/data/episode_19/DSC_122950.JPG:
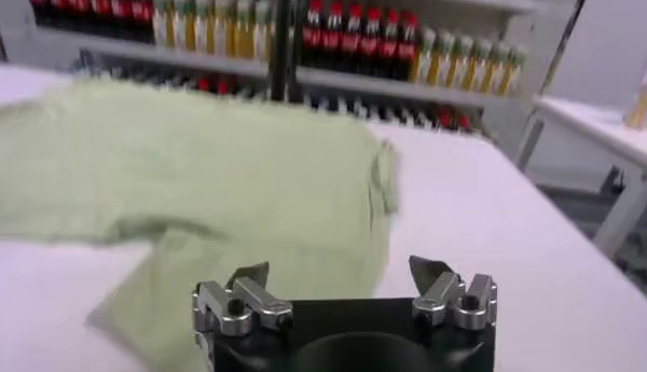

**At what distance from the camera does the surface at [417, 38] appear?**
1.29 metres

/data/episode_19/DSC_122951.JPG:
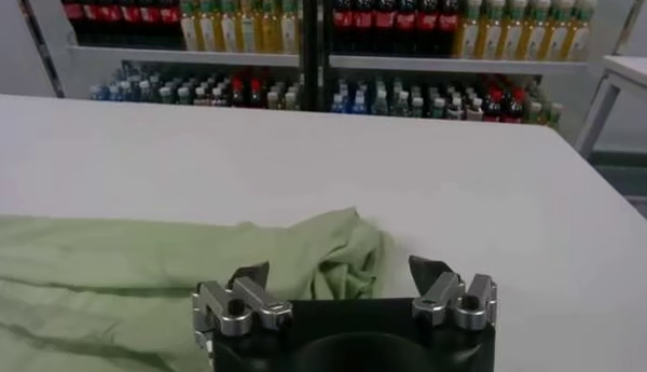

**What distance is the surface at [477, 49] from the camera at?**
1.22 metres

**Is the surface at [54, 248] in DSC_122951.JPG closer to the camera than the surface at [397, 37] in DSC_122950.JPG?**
Yep

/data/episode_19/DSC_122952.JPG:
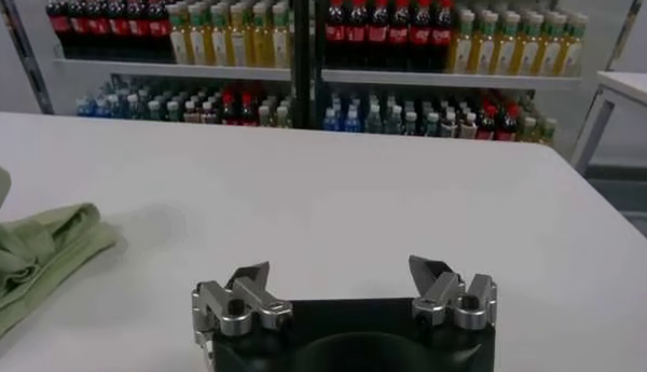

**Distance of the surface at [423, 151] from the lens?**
0.56 metres

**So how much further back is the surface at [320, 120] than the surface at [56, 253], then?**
1.01 metres

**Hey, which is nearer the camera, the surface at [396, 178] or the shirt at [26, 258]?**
The shirt at [26, 258]

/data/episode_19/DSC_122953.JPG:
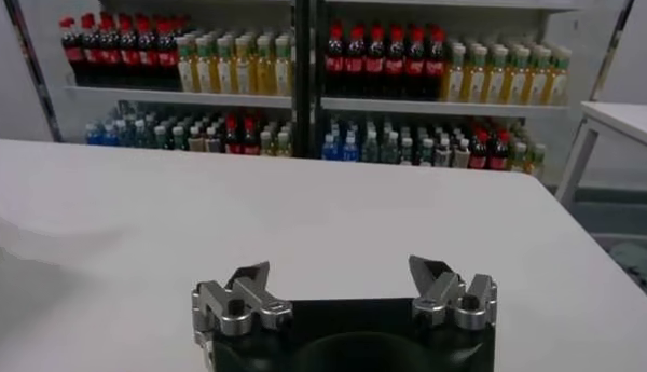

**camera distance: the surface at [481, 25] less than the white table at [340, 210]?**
Nope

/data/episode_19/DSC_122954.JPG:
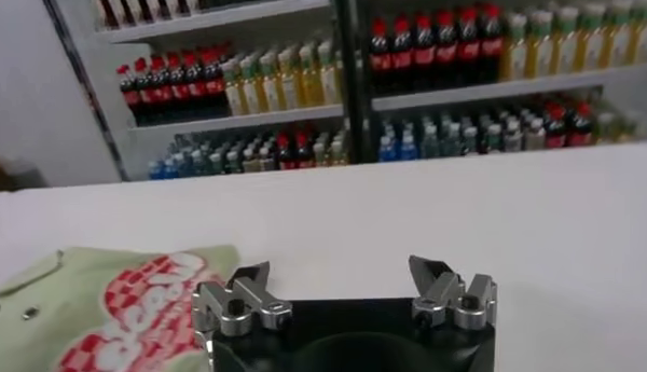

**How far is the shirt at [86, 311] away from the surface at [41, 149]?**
2.57 metres

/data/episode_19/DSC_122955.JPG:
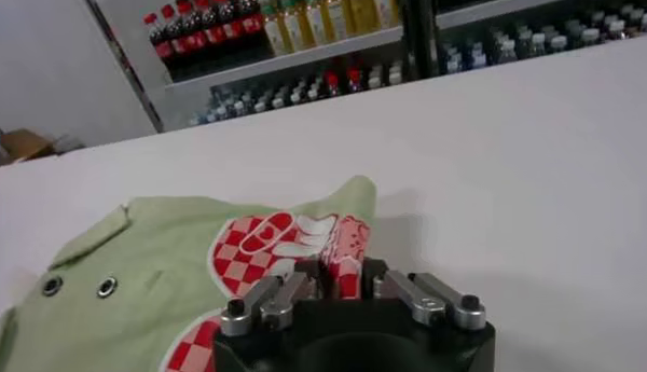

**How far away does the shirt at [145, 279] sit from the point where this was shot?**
0.29 metres

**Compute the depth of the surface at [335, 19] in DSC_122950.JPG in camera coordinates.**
1.25 metres

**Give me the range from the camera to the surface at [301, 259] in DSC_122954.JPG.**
0.41 metres

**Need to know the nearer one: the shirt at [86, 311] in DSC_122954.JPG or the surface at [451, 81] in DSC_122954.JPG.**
The shirt at [86, 311] in DSC_122954.JPG

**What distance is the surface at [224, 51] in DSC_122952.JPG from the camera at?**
1.27 metres

